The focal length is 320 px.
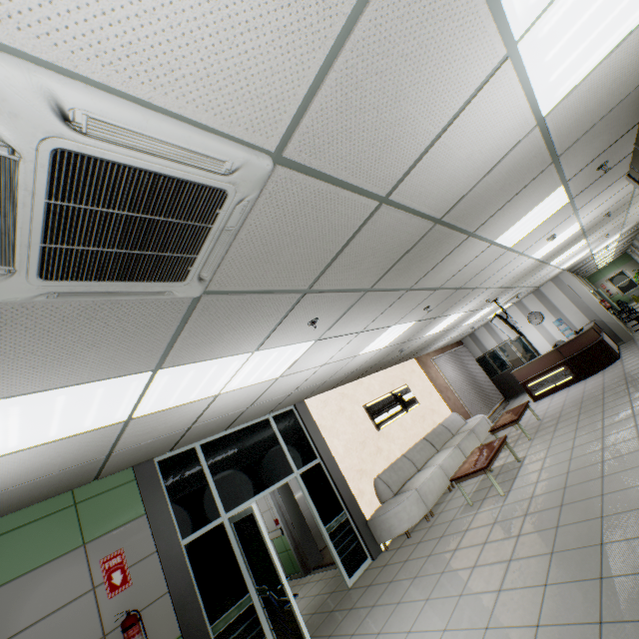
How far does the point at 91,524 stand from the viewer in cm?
411

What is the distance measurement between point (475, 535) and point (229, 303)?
5.06 metres

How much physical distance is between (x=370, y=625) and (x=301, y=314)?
13.7 feet

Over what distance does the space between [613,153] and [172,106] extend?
5.12 m

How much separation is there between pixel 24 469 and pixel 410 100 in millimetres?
4289

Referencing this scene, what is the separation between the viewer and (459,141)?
2133 mm

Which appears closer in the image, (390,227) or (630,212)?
(390,227)

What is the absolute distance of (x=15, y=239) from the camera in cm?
117

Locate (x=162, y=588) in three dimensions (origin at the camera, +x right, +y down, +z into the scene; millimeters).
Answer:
(-2036, 3484, 4137)

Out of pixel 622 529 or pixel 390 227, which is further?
pixel 622 529

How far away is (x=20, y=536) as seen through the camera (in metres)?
3.71

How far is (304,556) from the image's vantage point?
7617mm

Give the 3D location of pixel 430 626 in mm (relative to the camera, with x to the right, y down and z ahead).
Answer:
(1205, 3324, 3459)

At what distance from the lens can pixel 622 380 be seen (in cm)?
768

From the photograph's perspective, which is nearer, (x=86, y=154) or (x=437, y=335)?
(x=86, y=154)

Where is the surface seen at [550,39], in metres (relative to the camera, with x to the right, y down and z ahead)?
(1.28, -1.55, 1.77)

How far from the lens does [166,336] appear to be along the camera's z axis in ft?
7.59

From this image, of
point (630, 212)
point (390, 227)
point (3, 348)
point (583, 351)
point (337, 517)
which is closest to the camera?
point (3, 348)

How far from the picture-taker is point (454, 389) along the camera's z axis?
38.9 ft

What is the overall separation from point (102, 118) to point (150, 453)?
480 centimetres

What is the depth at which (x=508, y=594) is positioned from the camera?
3.25m

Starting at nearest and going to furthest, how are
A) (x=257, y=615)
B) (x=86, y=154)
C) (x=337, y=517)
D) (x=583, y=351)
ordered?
(x=86, y=154)
(x=257, y=615)
(x=337, y=517)
(x=583, y=351)

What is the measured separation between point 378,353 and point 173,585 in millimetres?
5244
